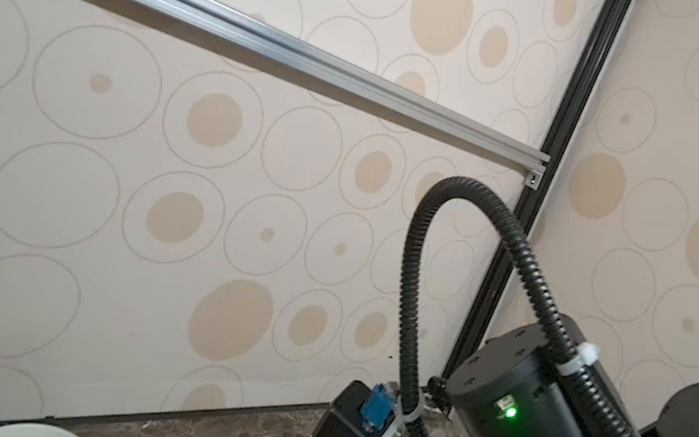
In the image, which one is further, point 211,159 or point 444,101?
point 444,101

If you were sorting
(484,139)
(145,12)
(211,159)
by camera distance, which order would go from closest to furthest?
(145,12) < (211,159) < (484,139)

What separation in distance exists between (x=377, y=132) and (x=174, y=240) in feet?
0.890

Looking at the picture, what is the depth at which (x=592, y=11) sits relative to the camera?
2.828 ft

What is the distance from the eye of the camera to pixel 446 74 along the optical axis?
0.770 metres

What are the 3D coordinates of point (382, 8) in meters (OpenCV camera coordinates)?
(0.043, -0.244, 0.686)

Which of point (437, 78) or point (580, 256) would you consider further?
point (580, 256)

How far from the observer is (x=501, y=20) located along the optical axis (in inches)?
30.63

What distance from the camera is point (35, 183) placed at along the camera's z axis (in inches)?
24.06

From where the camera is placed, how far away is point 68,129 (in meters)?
0.603

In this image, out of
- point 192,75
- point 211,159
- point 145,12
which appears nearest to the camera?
point 145,12

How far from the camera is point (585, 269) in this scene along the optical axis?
0.860 meters

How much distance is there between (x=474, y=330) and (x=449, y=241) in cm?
17.7

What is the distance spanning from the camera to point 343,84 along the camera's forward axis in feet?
2.199

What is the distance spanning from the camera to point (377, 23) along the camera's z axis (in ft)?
2.268

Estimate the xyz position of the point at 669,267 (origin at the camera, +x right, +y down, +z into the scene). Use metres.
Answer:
(0.462, 0.069, 0.751)

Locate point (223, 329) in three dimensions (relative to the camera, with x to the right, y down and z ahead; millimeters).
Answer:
(-146, 126, 778)

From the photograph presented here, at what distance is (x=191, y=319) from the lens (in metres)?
0.751

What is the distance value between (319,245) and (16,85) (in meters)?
0.373

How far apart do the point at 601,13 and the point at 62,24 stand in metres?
0.755

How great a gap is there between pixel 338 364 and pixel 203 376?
19.7 cm

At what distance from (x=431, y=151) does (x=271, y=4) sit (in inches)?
12.14

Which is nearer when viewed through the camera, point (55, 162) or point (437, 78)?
point (55, 162)
